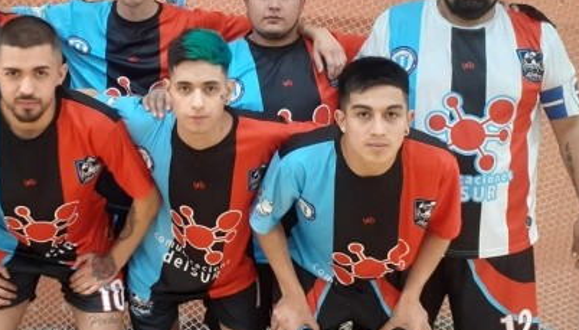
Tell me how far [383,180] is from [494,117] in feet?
1.89

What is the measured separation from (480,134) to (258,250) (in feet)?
2.70

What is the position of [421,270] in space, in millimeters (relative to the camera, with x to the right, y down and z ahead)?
(395, 321, 2429)

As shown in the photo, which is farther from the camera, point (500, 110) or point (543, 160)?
point (543, 160)

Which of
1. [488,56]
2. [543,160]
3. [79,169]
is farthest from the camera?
[543,160]

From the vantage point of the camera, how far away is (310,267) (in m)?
2.45

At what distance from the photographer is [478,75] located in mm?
2659

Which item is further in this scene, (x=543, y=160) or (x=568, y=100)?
(x=543, y=160)

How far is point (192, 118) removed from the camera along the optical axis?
2.18 m

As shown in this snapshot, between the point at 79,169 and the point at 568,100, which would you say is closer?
the point at 79,169

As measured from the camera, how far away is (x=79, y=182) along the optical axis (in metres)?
2.29

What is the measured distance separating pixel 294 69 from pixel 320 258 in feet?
2.10

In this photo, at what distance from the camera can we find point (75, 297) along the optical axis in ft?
7.79

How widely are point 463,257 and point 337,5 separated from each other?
5.04 ft

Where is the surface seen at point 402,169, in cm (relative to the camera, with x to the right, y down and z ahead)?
(32, 1, 232)

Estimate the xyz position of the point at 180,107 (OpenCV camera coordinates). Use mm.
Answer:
(-308, -163, 2169)

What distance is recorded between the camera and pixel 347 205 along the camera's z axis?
2.32m

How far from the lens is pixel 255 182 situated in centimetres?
236

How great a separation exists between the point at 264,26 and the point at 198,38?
1.36 ft

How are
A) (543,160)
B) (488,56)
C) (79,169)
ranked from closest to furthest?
(79,169) < (488,56) < (543,160)

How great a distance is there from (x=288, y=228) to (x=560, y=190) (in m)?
1.90

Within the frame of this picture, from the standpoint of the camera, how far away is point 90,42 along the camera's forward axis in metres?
2.74

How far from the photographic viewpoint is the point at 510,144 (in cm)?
272
